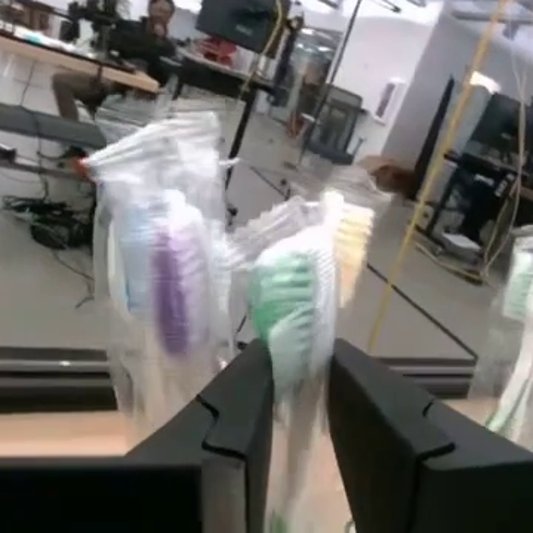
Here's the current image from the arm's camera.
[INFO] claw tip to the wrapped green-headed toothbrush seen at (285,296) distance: 2 cm
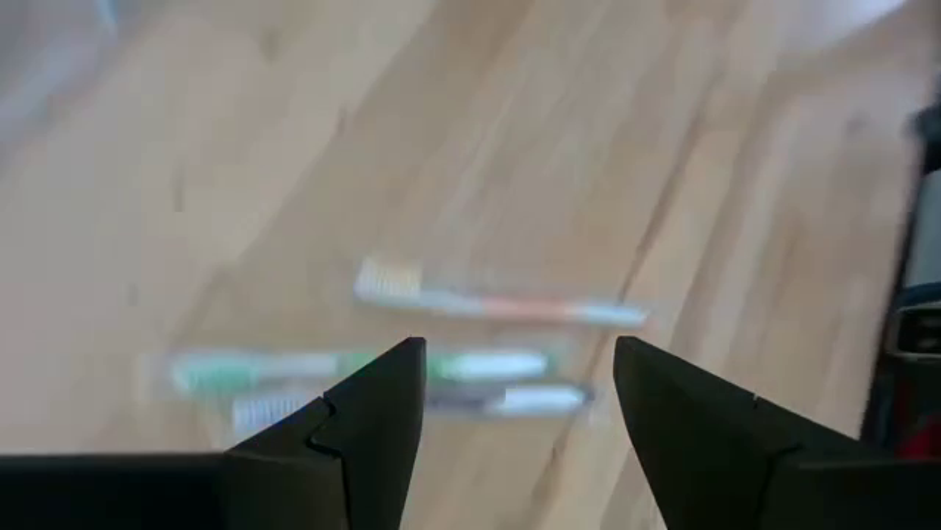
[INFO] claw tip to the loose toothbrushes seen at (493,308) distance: 15 cm
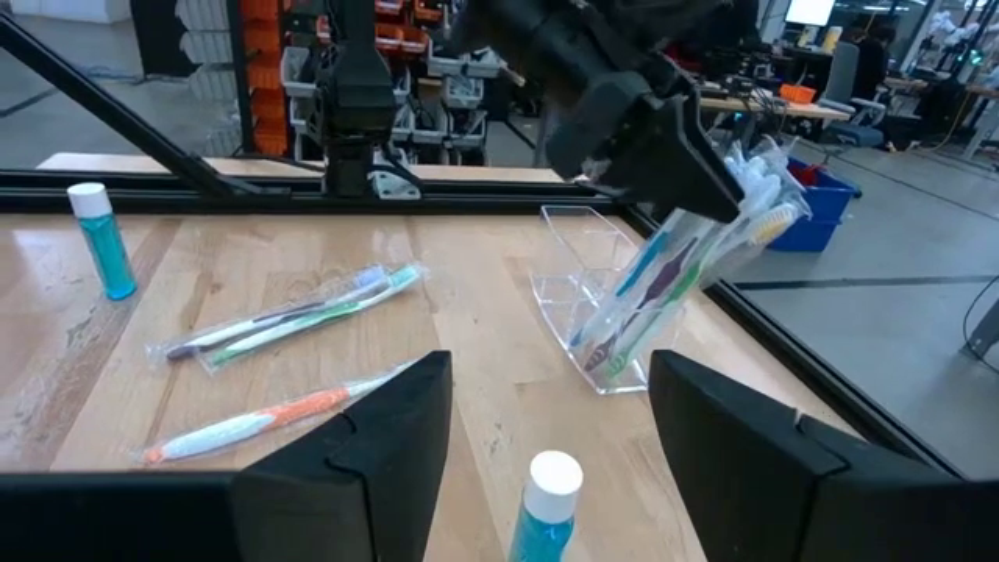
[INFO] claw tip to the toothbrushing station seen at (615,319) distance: 28 cm
